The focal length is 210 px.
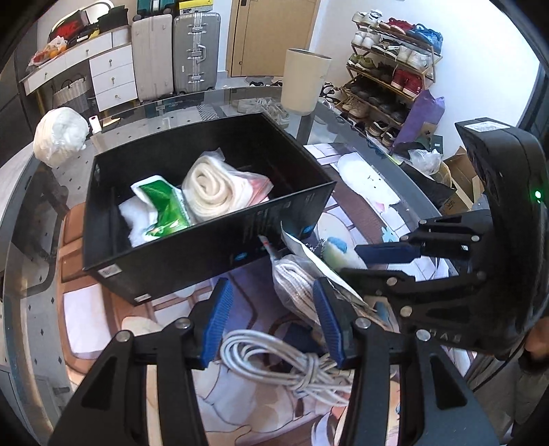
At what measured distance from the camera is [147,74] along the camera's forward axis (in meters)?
1.007

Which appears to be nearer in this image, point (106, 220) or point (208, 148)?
point (106, 220)

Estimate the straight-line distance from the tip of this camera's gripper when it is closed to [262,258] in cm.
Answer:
5.3

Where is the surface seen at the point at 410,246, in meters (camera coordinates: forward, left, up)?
(0.137, -0.106, -0.015)

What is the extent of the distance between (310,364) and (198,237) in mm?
117

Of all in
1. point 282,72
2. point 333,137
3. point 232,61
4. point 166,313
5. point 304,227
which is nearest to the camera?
point 166,313

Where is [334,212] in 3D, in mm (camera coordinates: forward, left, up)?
(226, -68, 17)

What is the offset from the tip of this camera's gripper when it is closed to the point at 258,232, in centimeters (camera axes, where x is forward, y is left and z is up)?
(1.3, 1.0, 3.1)

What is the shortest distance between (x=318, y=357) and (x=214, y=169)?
17.5 cm

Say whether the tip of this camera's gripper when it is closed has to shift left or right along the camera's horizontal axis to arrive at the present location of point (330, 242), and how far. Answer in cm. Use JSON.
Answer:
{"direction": "right", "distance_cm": 4.4}

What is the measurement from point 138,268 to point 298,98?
371mm

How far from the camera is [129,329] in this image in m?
0.125

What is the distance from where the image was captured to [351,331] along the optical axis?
7.0 cm

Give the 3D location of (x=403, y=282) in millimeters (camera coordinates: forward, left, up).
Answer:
(110, -81, -34)

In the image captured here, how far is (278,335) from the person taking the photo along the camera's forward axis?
0.478ft

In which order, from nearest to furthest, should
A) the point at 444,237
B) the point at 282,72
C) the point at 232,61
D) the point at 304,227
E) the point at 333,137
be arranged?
the point at 444,237 < the point at 304,227 < the point at 333,137 < the point at 232,61 < the point at 282,72

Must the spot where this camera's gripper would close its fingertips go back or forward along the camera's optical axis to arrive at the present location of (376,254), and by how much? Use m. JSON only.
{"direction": "forward", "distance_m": 0.030}

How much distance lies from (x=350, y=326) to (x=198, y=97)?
487 millimetres

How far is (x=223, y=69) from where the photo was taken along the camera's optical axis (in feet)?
5.318

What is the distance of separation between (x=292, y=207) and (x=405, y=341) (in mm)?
105

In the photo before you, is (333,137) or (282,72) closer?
(333,137)

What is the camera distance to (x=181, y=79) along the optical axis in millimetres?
1175

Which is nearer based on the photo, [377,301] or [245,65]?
[377,301]

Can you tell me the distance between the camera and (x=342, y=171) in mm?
272

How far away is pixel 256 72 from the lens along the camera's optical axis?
1794mm

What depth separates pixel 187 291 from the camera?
6.08 inches

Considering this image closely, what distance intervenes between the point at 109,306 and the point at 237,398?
12.7 centimetres
